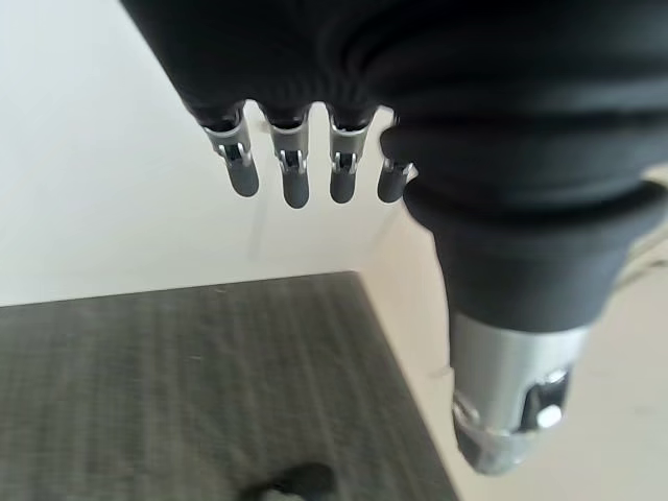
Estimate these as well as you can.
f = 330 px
- Estimate the true distance between the point at 105,48 and the point at 132,210.
- Measured in 3D, the distance from the point at 105,48 to the point at 132,210 is 29.3 cm.
- Tell me by how much the point at 77,149 is farther from the camera than the point at 240,100.
- With the point at 240,100 set to zero depth, the point at 77,149 sits at 44.1 cm.
- Which has the larger depth value, the point at 132,210 or the point at 590,357?
- As for the point at 132,210 and the point at 590,357, the farther away is the point at 132,210.
